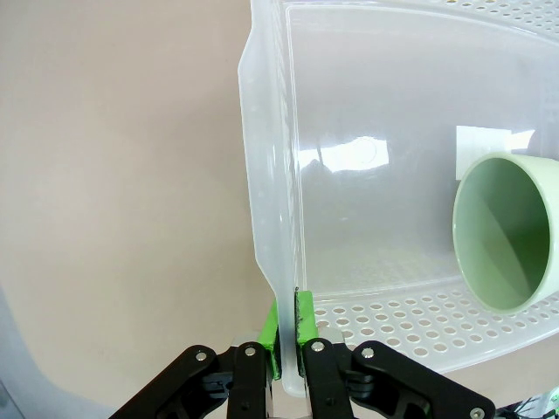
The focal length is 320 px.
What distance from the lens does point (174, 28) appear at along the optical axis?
7.59 inches

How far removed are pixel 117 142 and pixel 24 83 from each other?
4.90 inches

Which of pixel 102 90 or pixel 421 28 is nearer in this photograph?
pixel 421 28

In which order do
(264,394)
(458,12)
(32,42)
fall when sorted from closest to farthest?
(264,394) → (458,12) → (32,42)

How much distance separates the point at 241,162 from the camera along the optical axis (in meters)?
0.214

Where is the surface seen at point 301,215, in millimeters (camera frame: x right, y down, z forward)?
(20, -1, 220)

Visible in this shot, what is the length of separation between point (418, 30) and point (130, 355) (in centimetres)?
35.6

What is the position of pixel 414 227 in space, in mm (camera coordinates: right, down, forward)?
(102, 8, 212)

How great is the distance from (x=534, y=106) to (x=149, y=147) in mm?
304

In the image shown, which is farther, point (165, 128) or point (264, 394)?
point (165, 128)

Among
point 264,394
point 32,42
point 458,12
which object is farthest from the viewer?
point 32,42

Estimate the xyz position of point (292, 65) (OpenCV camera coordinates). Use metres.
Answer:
(0.013, -0.096, 0.187)

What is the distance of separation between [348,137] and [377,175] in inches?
1.28

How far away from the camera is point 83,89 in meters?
0.204

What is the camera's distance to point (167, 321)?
24.6cm

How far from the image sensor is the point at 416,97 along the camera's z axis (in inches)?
7.29

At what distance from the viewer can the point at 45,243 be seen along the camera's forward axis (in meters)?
0.235

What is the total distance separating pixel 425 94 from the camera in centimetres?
18.4

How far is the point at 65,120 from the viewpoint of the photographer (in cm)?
20.9

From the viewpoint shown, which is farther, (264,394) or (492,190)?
(492,190)

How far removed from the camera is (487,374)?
0.832 feet

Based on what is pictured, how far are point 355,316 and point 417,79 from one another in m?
0.163

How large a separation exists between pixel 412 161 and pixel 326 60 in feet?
0.289
